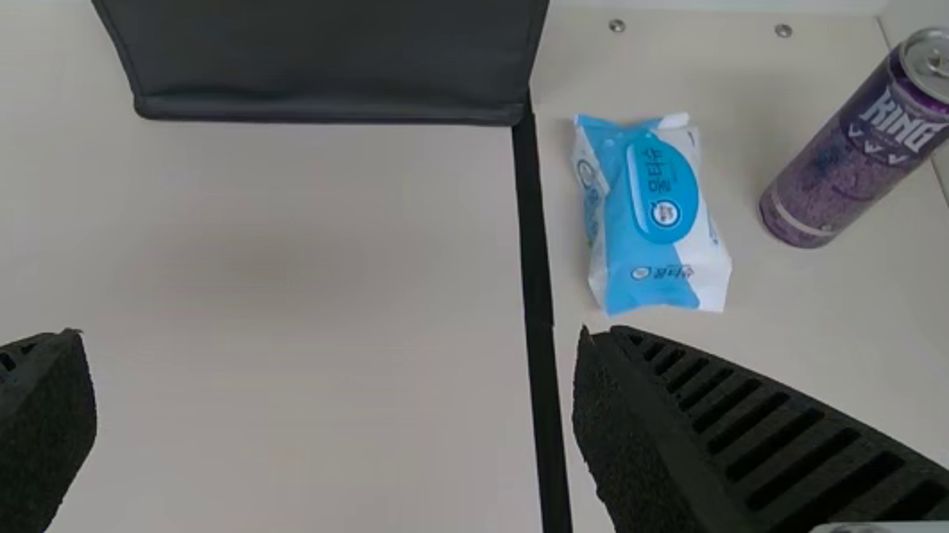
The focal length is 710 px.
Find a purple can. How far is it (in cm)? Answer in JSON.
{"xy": [858, 154], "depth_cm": 41.1}
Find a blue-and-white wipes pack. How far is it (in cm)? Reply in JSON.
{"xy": [656, 215], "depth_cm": 44.3}
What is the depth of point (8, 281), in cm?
47.7
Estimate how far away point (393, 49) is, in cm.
47.7
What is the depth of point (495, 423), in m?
0.441
